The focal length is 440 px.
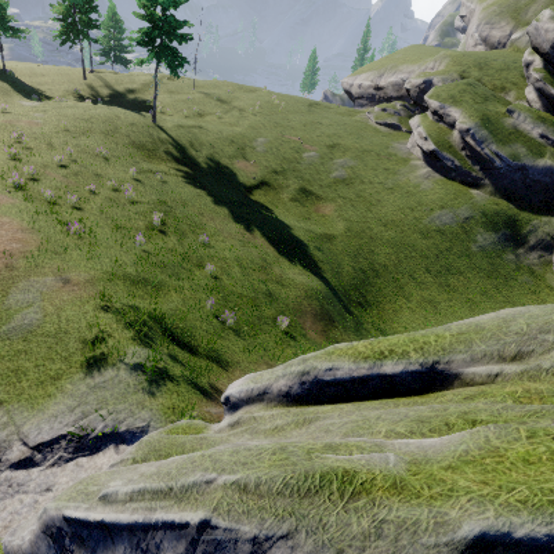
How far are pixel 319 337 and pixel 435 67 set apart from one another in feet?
137

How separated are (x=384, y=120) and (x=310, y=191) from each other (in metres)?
18.2

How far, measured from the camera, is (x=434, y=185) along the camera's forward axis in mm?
36821

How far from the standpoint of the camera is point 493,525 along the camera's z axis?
105 inches

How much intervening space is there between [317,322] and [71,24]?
4111 cm

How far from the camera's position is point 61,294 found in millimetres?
14372

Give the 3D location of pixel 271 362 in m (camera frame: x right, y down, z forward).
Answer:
(-0.25, 3.28, 17.28)

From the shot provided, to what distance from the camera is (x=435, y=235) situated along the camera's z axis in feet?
109

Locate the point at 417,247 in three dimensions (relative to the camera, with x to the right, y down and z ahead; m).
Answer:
(10.10, -2.17, 32.39)

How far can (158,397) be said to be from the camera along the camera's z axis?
11.5 metres

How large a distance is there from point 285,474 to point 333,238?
28390 mm

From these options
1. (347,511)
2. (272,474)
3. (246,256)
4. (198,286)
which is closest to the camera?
(347,511)

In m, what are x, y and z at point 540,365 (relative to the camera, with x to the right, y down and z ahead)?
(2.39, 0.79, 4.18)

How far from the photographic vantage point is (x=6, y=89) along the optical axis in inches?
1388

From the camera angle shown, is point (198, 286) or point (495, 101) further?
point (495, 101)

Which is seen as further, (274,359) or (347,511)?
(274,359)

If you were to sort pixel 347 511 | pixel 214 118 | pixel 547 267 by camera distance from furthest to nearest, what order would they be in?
pixel 214 118
pixel 547 267
pixel 347 511

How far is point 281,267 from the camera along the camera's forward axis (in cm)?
2502

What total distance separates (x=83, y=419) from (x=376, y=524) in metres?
9.76

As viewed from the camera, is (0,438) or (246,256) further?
(246,256)

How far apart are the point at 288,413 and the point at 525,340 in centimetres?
267

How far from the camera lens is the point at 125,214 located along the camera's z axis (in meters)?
23.5

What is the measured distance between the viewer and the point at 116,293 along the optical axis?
15.4 m
